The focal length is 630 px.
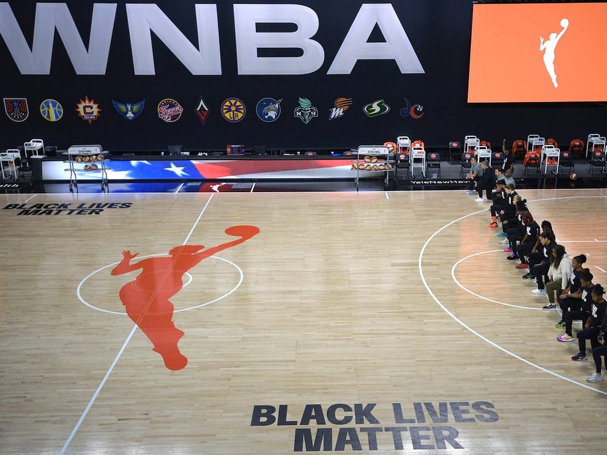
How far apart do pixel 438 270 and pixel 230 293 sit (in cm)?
413

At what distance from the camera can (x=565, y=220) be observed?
15.4 metres

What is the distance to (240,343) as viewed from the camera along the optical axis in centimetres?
985

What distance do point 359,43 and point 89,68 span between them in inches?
367

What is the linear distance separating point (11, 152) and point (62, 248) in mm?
9071

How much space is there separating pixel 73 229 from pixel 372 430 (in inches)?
406

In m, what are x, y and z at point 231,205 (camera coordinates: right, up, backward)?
(-1.98, 0.61, -17.31)

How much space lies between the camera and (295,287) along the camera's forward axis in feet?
39.0

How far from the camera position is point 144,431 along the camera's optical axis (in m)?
7.81

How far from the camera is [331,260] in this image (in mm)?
13172

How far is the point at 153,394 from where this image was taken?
855cm

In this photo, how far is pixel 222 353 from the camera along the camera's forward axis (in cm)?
957

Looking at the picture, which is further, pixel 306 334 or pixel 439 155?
pixel 439 155

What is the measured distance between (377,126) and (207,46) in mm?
6475

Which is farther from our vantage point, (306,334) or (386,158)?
(386,158)

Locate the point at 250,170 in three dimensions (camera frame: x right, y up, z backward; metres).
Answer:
(-1.68, 1.80, -20.02)

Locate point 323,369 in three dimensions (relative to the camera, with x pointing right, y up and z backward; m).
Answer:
(0.30, -2.05, -9.09)

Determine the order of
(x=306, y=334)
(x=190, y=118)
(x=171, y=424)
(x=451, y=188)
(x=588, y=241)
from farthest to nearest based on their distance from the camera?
(x=190, y=118) > (x=451, y=188) > (x=588, y=241) > (x=306, y=334) > (x=171, y=424)

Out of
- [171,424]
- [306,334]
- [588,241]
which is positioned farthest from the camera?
[588,241]

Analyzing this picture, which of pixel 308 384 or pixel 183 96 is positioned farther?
pixel 183 96

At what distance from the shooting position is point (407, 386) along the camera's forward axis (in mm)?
8649

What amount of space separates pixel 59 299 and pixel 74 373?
274cm

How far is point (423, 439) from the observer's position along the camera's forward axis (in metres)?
7.60
